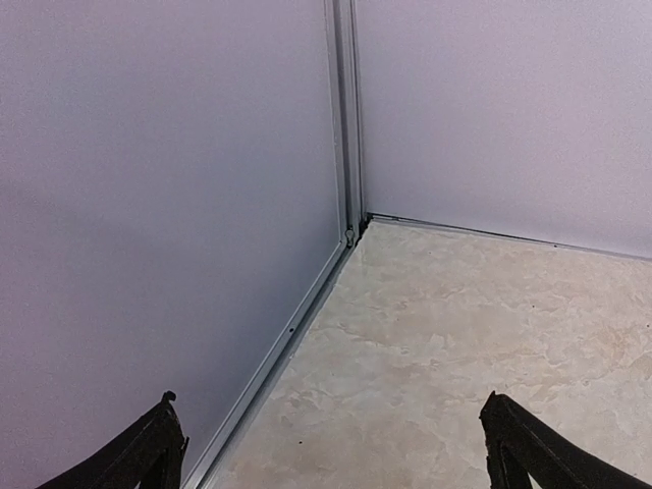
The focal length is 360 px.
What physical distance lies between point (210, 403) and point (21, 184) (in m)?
0.207

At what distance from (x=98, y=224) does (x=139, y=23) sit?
110mm

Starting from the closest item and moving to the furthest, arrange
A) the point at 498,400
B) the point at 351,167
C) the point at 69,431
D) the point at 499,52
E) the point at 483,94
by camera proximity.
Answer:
1. the point at 498,400
2. the point at 69,431
3. the point at 499,52
4. the point at 483,94
5. the point at 351,167

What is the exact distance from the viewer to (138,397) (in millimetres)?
184

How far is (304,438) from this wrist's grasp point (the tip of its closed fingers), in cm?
16.2

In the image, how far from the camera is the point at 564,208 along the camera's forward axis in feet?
1.332

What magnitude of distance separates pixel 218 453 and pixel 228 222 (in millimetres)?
178

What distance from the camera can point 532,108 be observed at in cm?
36.1

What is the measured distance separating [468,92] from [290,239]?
27.3cm

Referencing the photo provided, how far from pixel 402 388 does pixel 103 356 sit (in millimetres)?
210

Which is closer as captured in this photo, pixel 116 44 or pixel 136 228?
pixel 116 44

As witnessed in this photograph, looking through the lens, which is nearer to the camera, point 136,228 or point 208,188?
point 136,228

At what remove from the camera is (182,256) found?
0.218 metres

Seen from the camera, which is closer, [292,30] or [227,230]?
[227,230]

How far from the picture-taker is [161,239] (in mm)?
198

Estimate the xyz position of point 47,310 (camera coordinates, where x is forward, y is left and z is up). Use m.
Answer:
(0.130, 0.129, -0.030)

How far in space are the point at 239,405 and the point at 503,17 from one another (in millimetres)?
483

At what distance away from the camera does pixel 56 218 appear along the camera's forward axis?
0.132m

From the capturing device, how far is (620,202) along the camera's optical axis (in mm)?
365

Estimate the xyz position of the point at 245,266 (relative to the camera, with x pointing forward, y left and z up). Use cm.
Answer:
(28.6, 6.6, -1.7)

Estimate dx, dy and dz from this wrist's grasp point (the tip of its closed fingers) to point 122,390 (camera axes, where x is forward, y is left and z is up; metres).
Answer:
(0.078, 0.119, -0.033)

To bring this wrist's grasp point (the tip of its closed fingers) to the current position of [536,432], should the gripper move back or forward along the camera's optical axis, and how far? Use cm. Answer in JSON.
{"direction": "back", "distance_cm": 2.7}

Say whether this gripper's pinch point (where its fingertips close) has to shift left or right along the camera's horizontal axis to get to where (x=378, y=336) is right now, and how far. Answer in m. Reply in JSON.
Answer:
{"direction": "right", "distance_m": 0.044}

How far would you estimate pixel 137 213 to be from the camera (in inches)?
7.03

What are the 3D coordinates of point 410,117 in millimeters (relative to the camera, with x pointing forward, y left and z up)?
(428, -105, 161)

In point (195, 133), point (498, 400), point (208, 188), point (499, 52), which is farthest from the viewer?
point (499, 52)

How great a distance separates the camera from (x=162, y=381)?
20.5cm
